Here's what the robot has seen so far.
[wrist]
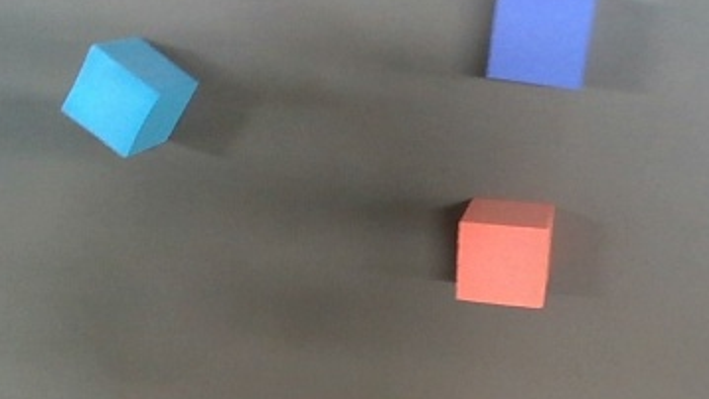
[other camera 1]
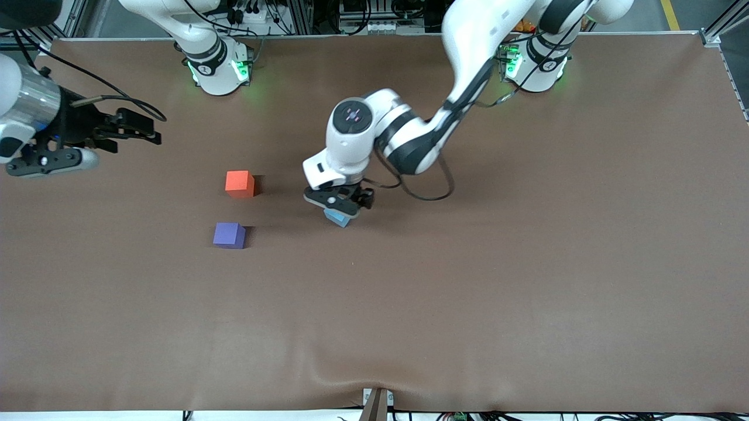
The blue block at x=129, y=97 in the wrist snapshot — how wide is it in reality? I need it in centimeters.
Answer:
The span of the blue block at x=129, y=97 in the wrist snapshot from edge to edge is 8.0 centimetres.
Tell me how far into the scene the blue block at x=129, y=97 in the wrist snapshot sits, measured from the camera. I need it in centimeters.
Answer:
Seen from the camera, the blue block at x=129, y=97 in the wrist snapshot lies at a depth of 54.4 centimetres.
